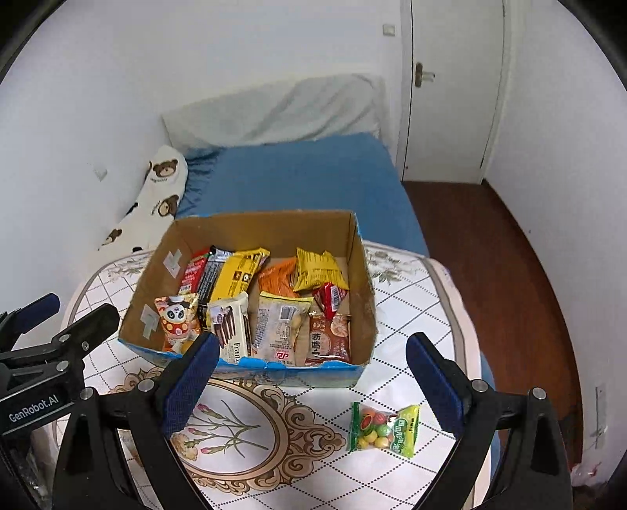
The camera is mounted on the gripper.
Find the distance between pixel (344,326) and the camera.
13.7 in
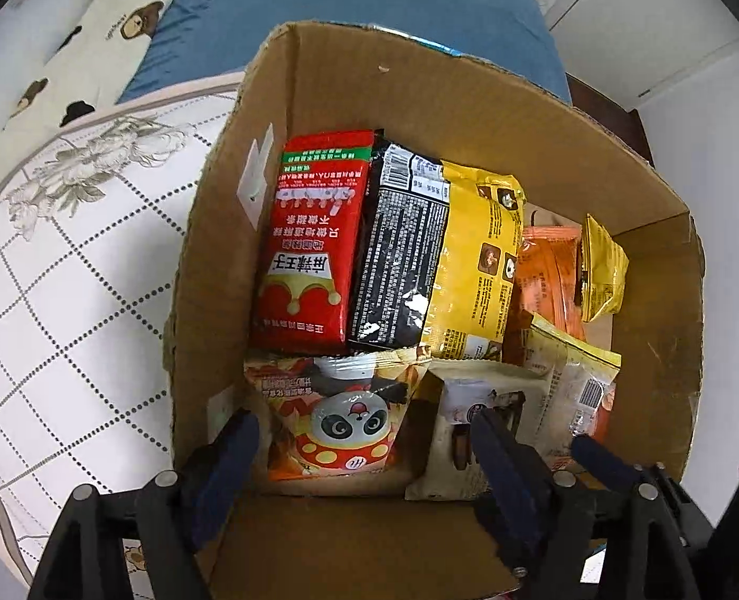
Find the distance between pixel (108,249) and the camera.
6.0 in
